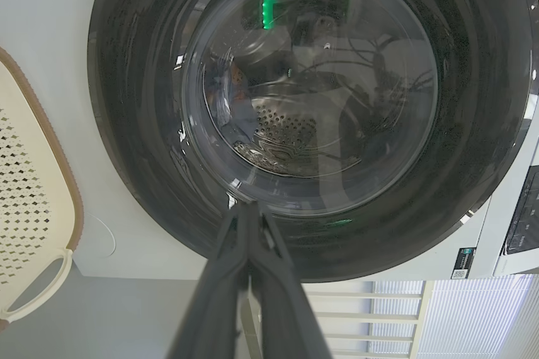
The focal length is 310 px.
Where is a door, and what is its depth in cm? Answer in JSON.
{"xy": [138, 143], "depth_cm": 36.0}
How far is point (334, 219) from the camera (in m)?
0.389
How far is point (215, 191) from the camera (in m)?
0.395
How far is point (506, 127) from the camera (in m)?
0.288
